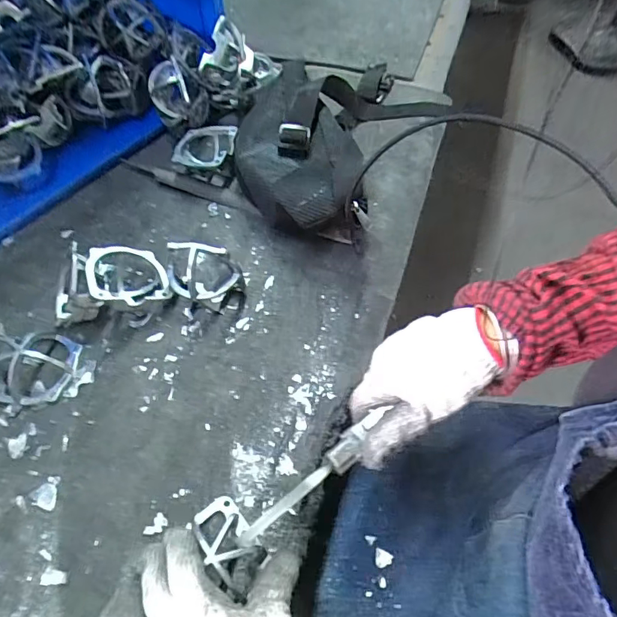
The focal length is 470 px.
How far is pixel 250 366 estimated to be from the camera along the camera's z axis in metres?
0.500

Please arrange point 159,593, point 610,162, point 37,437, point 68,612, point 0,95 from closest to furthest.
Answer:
1. point 159,593
2. point 68,612
3. point 37,437
4. point 0,95
5. point 610,162

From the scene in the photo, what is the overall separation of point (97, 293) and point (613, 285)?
47.0 centimetres

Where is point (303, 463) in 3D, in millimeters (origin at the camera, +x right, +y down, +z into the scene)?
(-5, 147, 450)

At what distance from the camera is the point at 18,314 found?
0.555m

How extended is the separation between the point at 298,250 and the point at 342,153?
0.440 ft

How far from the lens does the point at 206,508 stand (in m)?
0.430

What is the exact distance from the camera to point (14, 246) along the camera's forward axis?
0.607 m

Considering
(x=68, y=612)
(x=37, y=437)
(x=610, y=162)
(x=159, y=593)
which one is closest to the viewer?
(x=159, y=593)

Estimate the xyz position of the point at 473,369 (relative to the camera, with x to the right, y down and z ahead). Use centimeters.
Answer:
(13.3, 4.9, 38.3)

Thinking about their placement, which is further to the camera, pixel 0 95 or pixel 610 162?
pixel 610 162

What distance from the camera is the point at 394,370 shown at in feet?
1.351

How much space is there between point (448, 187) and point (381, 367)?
1.171 meters

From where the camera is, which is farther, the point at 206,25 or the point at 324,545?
the point at 206,25

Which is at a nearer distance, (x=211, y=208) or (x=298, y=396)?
(x=298, y=396)

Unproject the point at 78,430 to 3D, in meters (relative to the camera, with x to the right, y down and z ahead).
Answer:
(-0.227, 0.121, 0.470)

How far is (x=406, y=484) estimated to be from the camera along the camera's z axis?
49.6 centimetres

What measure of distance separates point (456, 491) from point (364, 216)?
30.4 centimetres

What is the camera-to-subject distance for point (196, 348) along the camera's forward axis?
0.512m

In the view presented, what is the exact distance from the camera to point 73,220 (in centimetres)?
63.0

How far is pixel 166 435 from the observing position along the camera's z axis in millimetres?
465

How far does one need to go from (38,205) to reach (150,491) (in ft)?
1.371

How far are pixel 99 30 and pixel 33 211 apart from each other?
0.910 feet
